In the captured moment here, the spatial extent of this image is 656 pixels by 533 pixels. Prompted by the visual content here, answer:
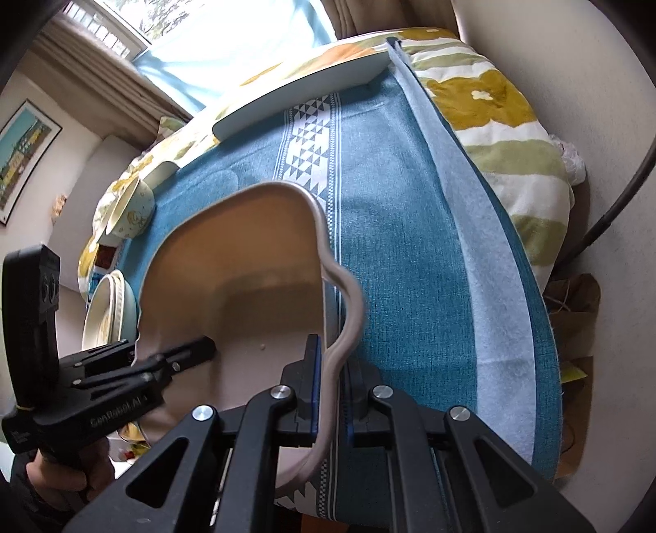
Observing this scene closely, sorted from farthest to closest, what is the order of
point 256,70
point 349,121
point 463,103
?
point 256,70, point 463,103, point 349,121

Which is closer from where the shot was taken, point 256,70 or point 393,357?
point 393,357

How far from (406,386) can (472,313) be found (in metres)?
0.051

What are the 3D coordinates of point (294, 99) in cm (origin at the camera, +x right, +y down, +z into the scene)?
(-4.0, -21.3, 24.1)

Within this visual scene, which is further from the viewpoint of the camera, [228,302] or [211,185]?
[211,185]

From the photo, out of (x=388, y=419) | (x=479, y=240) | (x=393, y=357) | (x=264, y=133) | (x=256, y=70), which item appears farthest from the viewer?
(x=256, y=70)

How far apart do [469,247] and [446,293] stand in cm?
2.8

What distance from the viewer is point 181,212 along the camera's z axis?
28.0 centimetres

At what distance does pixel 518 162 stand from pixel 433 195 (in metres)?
0.294

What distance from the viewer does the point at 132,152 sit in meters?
1.158

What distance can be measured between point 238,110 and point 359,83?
0.154 metres

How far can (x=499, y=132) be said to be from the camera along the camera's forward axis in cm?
30.3

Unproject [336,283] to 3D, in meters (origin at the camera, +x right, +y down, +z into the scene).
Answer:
(0.003, 0.001, 0.080)

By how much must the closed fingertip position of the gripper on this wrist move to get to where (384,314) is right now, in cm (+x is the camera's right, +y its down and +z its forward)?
(2.9, -1.7, 0.3)

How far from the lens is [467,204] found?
106 millimetres

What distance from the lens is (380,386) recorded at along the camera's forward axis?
3.03 inches

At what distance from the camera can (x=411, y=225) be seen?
0.470 feet

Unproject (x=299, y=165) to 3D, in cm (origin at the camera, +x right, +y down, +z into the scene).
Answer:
(-2.6, -10.1, 20.7)

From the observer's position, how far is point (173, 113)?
1135 millimetres

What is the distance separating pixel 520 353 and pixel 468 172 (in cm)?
8.4

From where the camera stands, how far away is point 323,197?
7.10 inches

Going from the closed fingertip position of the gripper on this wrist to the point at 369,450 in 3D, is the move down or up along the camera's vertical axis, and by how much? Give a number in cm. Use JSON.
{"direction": "down", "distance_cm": 5.3}

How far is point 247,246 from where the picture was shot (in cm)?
14.6

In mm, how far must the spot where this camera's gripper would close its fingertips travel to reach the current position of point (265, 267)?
65

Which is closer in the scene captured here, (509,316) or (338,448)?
(509,316)

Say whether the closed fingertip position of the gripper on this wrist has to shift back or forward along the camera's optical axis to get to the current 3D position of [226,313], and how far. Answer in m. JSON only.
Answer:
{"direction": "forward", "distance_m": 0.032}

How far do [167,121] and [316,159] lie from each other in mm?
1659
